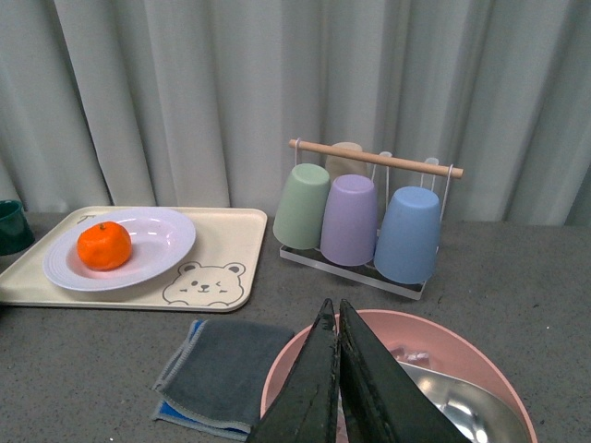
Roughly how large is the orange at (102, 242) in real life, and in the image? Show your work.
Physical size ≈ 7.2 cm
Opposite edges: (94, 225), (115, 267)
Size in the image = √((115 - 94)² + (267 - 225)²) = 47 px
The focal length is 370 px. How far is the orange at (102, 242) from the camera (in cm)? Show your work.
Distance from the camera = focal length × physical size / size in the image = 370 × 7.2 / 47 = 56.7 cm
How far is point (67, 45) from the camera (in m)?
0.545
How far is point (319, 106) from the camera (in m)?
0.626
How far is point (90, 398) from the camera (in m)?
0.390
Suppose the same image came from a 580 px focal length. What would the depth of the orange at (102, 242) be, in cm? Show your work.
Distance from the camera = focal length × physical size / size in the image = 580 × 7.2 / 47 = 88.9 cm
